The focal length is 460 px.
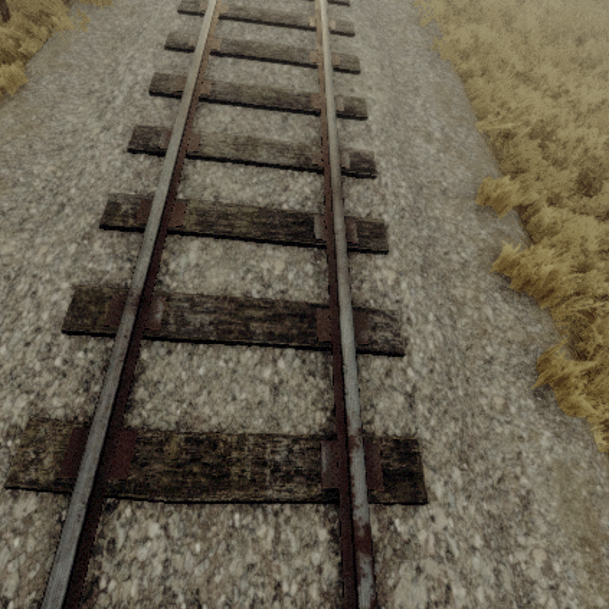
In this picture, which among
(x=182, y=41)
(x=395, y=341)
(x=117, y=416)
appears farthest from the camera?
(x=182, y=41)

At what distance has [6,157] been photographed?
4.26 m

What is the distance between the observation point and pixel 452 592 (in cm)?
286

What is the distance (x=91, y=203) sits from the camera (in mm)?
3921

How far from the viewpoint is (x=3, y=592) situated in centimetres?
252

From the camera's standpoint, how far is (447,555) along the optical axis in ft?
9.69

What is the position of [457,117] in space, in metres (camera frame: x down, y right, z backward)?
(-2.45, 1.98, -5.79)

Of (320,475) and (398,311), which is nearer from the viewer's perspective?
(320,475)

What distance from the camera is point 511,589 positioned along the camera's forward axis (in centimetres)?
303

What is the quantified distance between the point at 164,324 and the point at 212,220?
1071 millimetres

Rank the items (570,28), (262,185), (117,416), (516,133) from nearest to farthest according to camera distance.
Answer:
(117,416)
(262,185)
(516,133)
(570,28)

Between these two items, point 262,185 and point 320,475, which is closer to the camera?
point 320,475

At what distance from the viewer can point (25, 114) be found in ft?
15.2

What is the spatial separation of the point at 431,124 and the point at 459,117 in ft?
1.75

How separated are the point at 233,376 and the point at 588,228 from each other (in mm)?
4310

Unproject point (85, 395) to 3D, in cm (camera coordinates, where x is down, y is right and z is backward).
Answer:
(58, -144, -309)

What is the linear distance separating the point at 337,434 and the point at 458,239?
8.03 feet

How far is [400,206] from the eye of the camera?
4512 mm

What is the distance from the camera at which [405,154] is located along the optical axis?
5.07 meters

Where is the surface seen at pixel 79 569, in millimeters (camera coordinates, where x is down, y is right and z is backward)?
(1360, -1175, -2553)

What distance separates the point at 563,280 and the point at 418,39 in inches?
188

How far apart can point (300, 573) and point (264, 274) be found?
2.05 metres

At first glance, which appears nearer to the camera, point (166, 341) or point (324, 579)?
point (324, 579)
